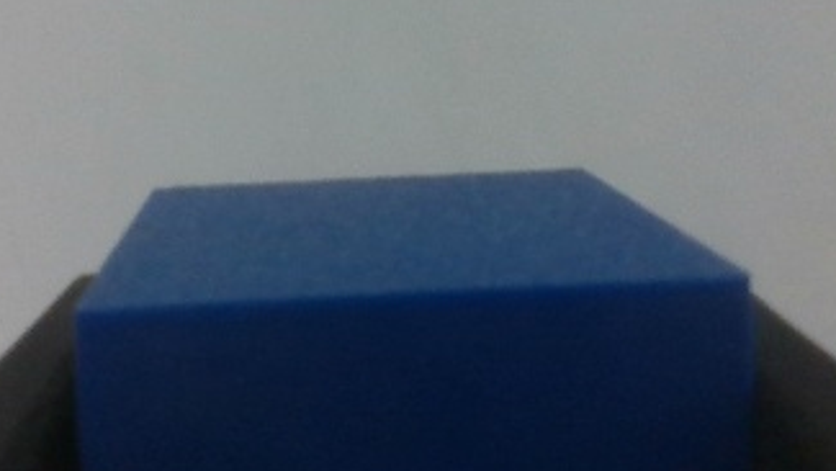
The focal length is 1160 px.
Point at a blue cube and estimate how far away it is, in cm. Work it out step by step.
Location: (389, 348)
Opposite edges: (78, 347), (752, 347)
Apparent size = 752 - 78 = 674 px
Actual size ~ 5.6 cm
Depth = focal length * actual size / apparent size = 1160 * 5.6 / 674 = 9.6 cm
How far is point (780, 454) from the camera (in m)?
0.086
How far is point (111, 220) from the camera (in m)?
0.307
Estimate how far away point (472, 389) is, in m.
0.100
